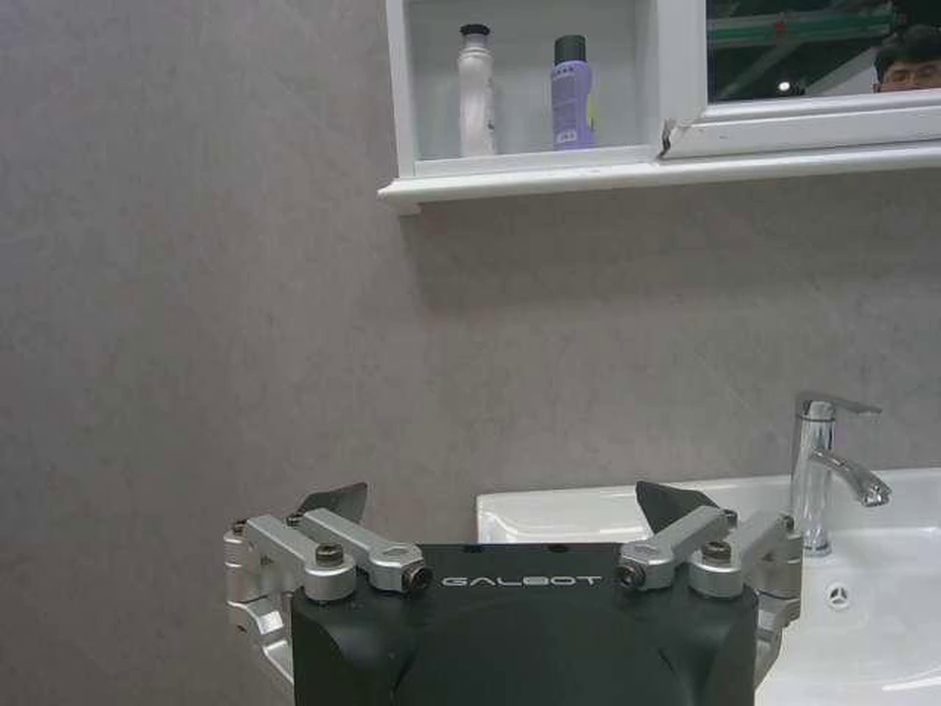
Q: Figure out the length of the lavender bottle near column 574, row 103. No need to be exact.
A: 12 cm
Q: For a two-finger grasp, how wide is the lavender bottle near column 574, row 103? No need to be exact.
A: 4 cm
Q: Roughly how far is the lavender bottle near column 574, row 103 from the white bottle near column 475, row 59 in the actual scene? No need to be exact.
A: 12 cm
